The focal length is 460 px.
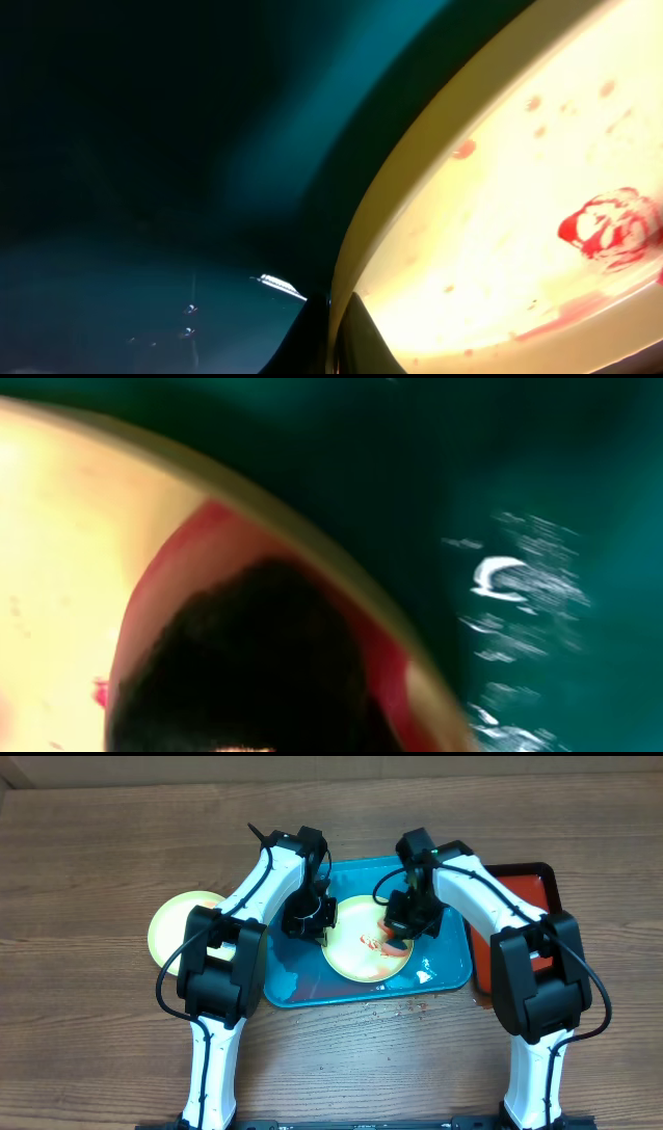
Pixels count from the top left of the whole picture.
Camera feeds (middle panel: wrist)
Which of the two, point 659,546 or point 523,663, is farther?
point 523,663

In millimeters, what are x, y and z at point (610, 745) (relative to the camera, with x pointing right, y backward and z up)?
(66, -106, -43)

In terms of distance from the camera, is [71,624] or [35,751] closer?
[71,624]

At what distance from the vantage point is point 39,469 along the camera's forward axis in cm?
9.6

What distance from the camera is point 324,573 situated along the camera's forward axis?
9.1cm

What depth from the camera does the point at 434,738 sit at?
0.355ft

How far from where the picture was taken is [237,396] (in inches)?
3.18

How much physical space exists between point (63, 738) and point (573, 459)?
0.539ft

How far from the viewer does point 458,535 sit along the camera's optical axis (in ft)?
0.28

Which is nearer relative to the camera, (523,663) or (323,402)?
(323,402)

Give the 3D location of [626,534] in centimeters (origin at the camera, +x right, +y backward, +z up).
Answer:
(5.2, -7.8, 0.5)

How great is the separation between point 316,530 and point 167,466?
3.2 cm

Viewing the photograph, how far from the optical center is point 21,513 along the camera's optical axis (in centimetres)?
10.3

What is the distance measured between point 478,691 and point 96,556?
0.09 m

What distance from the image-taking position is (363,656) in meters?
0.09

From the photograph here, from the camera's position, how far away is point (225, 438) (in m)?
0.09

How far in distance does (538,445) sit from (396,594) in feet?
0.13
